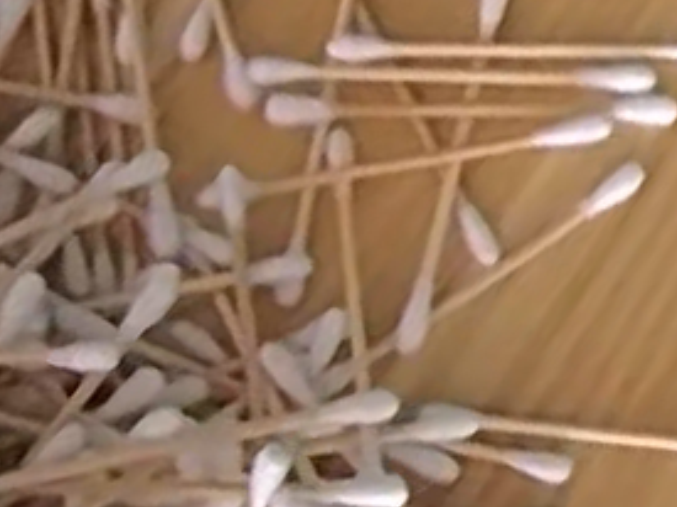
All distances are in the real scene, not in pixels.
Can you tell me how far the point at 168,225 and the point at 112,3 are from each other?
46 mm

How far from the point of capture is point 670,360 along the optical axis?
25.1 centimetres

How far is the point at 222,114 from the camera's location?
268mm

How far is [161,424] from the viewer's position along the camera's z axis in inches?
8.73

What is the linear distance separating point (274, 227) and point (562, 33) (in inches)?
2.49

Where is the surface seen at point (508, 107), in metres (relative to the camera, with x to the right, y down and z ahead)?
(0.030, -0.026, 0.257)

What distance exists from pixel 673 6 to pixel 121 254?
0.358ft

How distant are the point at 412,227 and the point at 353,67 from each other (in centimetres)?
3.0

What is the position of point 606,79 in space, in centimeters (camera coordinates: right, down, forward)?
(4.8, -3.1, 25.7)

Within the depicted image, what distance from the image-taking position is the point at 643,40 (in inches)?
10.32

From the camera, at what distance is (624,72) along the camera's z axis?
25.6 centimetres

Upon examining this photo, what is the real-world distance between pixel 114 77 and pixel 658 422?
0.115 m

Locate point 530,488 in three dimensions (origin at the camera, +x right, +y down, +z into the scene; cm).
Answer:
(3.3, 4.0, 24.9)

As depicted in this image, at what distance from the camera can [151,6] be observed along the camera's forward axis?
0.274 m

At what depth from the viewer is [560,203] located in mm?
257

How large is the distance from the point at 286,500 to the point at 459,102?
86 millimetres

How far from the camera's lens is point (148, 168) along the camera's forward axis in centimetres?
25.0

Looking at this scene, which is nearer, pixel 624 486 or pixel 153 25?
pixel 624 486

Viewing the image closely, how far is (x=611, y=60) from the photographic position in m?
0.258
